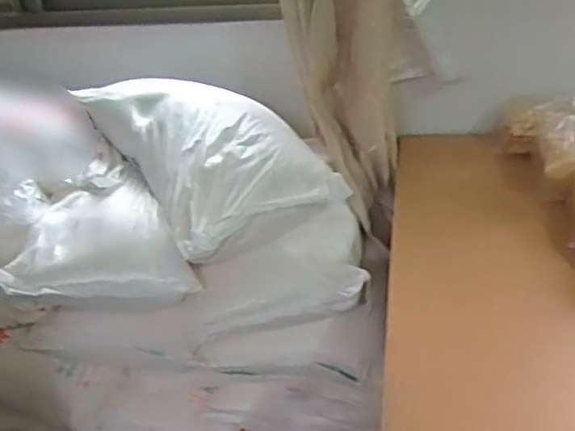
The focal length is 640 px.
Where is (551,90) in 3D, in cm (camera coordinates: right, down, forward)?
(67.1, -31.7, 164.8)

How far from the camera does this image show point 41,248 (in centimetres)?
149.3

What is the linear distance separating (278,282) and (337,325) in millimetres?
159

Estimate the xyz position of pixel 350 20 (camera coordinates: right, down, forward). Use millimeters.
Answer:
(142, -443, 1466)

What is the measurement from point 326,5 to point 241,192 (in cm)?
46.3

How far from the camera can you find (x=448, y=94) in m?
1.67

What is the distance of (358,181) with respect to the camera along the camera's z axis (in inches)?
62.86

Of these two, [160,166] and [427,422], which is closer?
[427,422]

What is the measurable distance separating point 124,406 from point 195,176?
0.57m

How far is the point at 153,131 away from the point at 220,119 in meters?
0.17

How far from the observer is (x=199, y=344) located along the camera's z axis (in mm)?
1418

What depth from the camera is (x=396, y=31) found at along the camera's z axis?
159.1cm

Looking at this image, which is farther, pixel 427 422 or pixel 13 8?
pixel 13 8

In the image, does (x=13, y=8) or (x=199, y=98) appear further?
(x=13, y=8)

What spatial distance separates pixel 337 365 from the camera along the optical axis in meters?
1.41

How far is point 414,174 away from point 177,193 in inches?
24.45

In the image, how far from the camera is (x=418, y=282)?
49.59 inches

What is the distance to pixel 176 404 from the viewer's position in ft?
4.96

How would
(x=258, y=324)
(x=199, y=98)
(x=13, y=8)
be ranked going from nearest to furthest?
(x=258, y=324) → (x=199, y=98) → (x=13, y=8)

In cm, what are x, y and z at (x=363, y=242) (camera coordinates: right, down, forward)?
(18.0, 6.4, 153.7)

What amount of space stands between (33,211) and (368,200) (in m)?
0.81

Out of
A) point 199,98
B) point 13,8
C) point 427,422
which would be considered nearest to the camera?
point 427,422

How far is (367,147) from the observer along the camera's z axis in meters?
1.59
